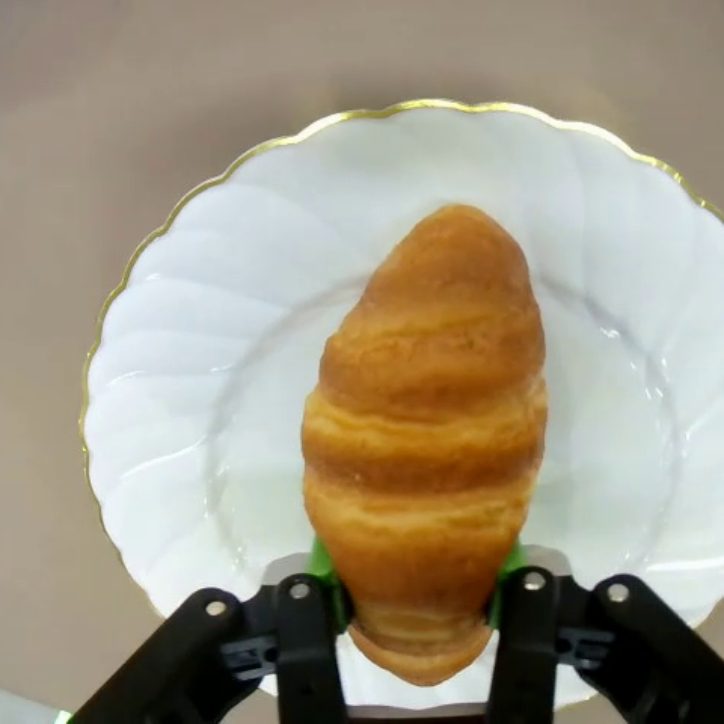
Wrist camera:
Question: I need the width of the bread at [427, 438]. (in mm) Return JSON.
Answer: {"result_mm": 53}

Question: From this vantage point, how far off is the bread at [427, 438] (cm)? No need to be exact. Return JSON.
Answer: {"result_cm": 11}

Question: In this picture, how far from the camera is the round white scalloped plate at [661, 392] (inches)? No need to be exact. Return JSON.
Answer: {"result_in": 5}

